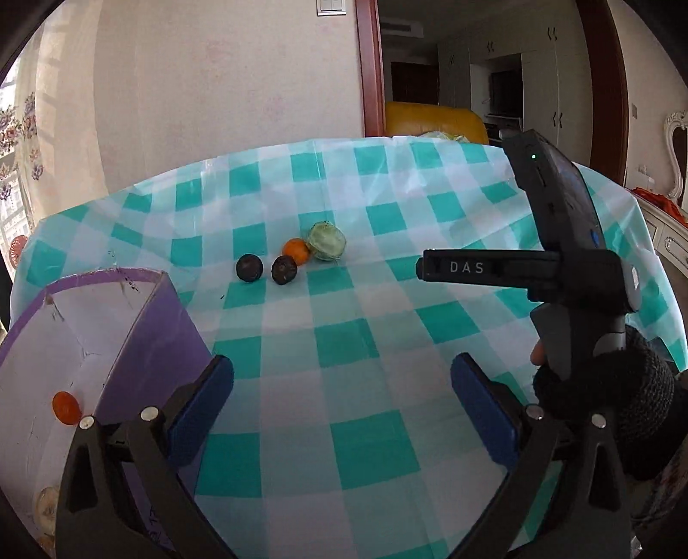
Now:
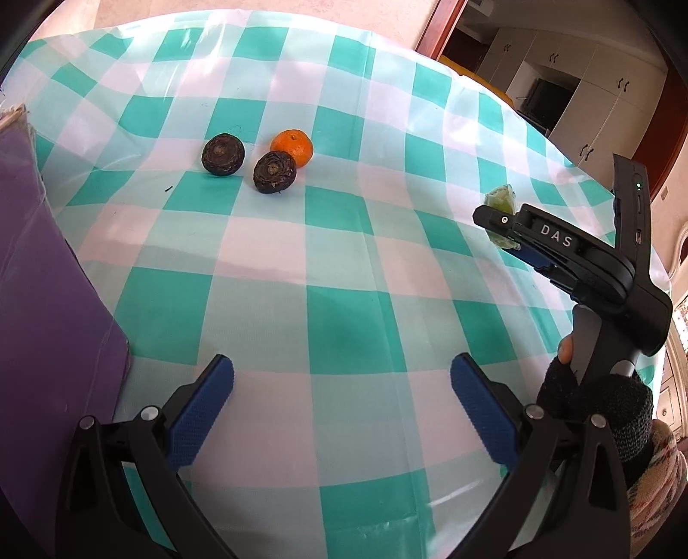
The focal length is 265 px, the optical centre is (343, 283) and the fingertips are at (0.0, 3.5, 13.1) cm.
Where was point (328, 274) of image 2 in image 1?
[326, 318]
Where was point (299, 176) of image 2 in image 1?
[301, 267]
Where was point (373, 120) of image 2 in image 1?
[338, 208]
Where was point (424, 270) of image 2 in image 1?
[391, 297]
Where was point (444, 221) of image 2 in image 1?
[409, 259]
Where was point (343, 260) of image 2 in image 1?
[335, 308]
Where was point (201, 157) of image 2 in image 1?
[236, 272]
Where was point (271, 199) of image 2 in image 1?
[286, 286]
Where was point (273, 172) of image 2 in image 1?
[282, 270]
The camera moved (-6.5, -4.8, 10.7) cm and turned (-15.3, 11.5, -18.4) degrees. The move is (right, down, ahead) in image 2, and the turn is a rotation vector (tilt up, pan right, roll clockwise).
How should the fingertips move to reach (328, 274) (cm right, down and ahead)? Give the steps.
In image 1: (326, 318)
Lens distortion: small
Corrected for the turn = (326, 318) rotated by (15.3, -11.5, 18.4) degrees = (272, 231)
Parallax in x = 272 - 328 = -56 px
Pixels from centre = 272 - 343 = -71 px
Depth = (focal length * move right - pixels from centre * move ahead) / parallax = (265 * (-6.5) - (-71) * 10.7) / (-56) = (-1722.5 - (-759.7)) / (-56) = -962.8 / (-56) = 17.2 cm
Right of the camera = (x - centre x) * depth / focal length = (328 - 343) * 17.2 / 265 = -1.0 cm
Down from the camera = (y - centre y) * depth / focal length = (274 - 283) * 17.2 / 265 = -0.6 cm
From the fingertips = (right, down, depth) - fingertips = (-1.0, -0.6, 17.2) - (0.0, 3.5, 13.1) = (-1.0, -4.1, 4.1) cm
Would closing now pinch that exact spot? no
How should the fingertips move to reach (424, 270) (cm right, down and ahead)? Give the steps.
In image 1: (391, 297)
Lens distortion: small
Corrected for the turn = (391, 297) rotated by (15.3, -11.5, 18.4) degrees = (343, 233)
Parallax in x = 343 - 424 = -81 px
Pixels from centre = 343 - 343 = 0 px
Depth = (focal length * move right - pixels from centre * move ahead) / parallax = (265 * (-6.5) - 0 * 10.7) / (-81) = (-1722.5 - 0) / (-81) = -1722.5 / (-81) = 21.3 cm
Right of the camera ~ 6.7 cm
Down from the camera ~ -1.0 cm
From the fingertips = (right, down, depth) - fingertips = (6.7, -1.0, 21.3) - (0.0, 3.5, 13.1) = (6.7, -4.5, 8.2) cm
Would closing now pinch that exact spot? no
